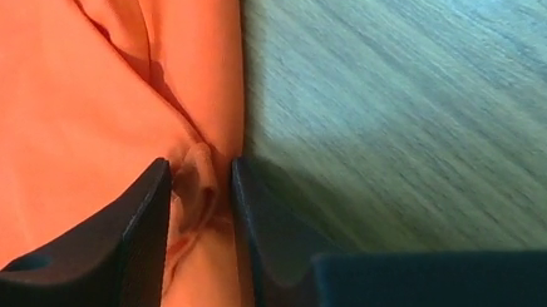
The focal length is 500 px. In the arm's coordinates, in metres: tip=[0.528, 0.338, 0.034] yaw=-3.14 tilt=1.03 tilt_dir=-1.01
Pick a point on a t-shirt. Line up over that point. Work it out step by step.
T-shirt: pixel (88, 52)
Spot straight below the gripper: (200, 169)
Gap right in the image: about -0.055 m
Gap up in the image: about 0.037 m
Image right, in the arm's axes = (cos(yaw), sin(yaw)) = (cos(-3.14), sin(-3.14)) = (-1.000, -0.002)
Image up, in the arm's axes = (-sin(yaw), cos(yaw)) = (0.002, -1.000)
Move = gap right * image right + gap up * image up = -0.055 * (-1.000, -0.002) + 0.037 * (0.002, -1.000) = (0.055, -0.037) m
Target = tip + move = (0.528, 0.338) + (0.055, -0.037) = (0.583, 0.301) m
Distance to move = sqrt(0.055^2 + (-0.037)^2) = 0.066 m
Lined up before moving (within 0.02 m)? 0.066 >= 0.02, so no
